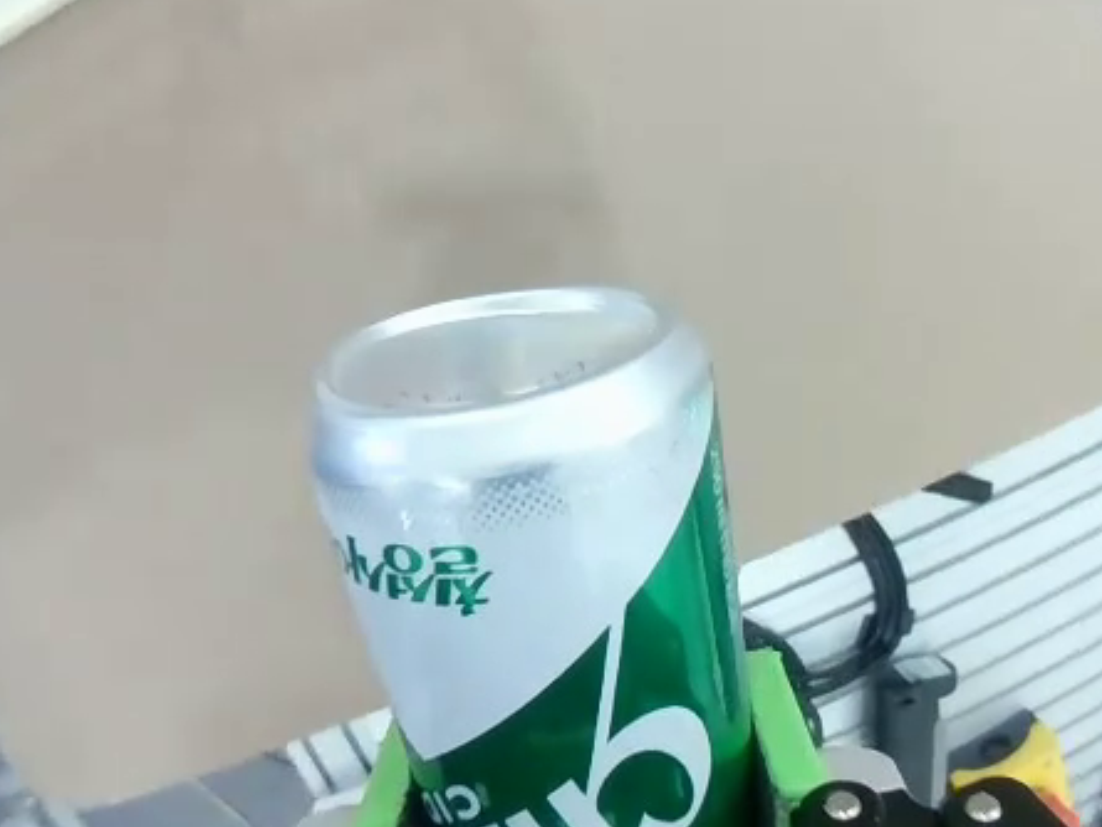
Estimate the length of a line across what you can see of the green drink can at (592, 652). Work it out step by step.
True span: about 4.4 cm
Endpoints: (384, 678), (738, 634)
Apparent span = sqrt((738 - 384)^2 + (678 - 634)^2) = 357 px
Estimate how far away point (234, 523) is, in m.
0.372
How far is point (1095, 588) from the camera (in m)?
0.574
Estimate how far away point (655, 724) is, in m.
0.104
